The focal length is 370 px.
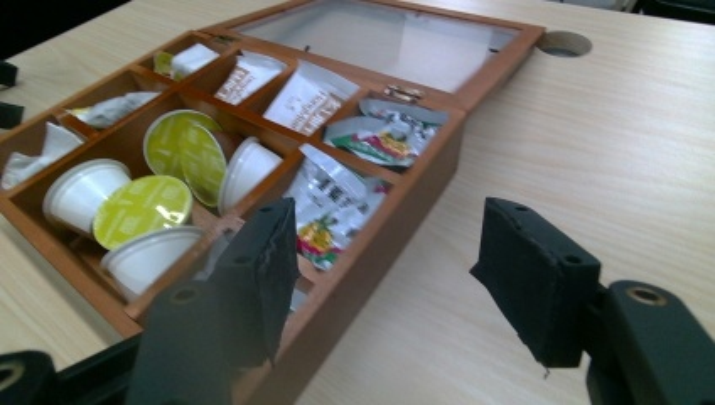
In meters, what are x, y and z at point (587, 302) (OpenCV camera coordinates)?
(0.044, 0.019, 0.070)

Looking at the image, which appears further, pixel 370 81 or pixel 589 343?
pixel 370 81

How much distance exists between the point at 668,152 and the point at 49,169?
400 millimetres

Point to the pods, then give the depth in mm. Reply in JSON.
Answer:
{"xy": [140, 210], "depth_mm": 205}

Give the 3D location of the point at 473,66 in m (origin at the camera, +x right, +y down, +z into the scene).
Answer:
(0.096, -0.113, 0.300)

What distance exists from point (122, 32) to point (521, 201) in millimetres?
502

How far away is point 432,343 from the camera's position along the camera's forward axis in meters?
0.18

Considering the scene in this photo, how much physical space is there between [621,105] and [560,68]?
0.06m

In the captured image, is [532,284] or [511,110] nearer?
[532,284]

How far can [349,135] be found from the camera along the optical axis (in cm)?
22.2

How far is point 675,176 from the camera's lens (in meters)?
0.23

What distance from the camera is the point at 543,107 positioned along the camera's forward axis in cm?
28.9

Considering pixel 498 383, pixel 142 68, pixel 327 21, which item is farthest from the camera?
pixel 327 21

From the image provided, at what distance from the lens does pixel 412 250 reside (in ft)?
0.72

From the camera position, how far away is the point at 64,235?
0.24 meters

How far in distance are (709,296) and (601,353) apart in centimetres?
18.3

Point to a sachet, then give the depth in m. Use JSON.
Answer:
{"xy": [338, 198], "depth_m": 0.196}

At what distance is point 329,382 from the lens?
0.18 metres

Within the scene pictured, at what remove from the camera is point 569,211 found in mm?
226
